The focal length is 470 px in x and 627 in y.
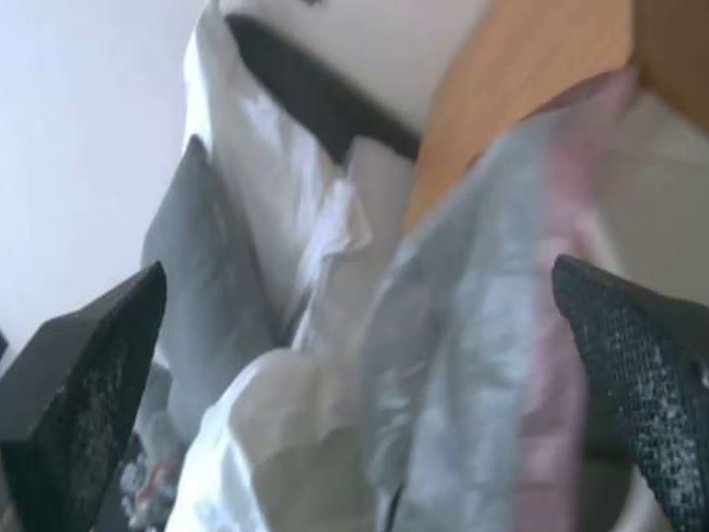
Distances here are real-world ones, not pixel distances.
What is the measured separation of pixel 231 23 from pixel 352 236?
385 millimetres

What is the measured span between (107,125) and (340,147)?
0.680 m

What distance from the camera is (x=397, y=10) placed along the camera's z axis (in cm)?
75.9

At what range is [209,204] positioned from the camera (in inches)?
30.72

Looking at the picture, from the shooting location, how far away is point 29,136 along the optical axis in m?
1.300

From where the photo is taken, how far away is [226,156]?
821mm

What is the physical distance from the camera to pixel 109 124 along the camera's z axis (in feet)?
3.798

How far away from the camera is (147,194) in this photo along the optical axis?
1.330 meters

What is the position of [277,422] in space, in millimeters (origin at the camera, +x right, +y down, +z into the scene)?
(-89, 133, 523)

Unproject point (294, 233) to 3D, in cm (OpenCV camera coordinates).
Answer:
(-10.8, -4.4, 82.0)

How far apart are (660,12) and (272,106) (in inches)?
22.83

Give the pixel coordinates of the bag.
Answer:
(473, 351)

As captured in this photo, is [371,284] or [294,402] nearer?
[294,402]

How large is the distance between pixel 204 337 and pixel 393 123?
0.464 metres

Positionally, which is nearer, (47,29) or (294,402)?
(294,402)

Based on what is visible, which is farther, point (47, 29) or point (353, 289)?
point (47, 29)

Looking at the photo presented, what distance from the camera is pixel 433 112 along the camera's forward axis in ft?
2.606

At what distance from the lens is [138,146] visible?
1187 millimetres
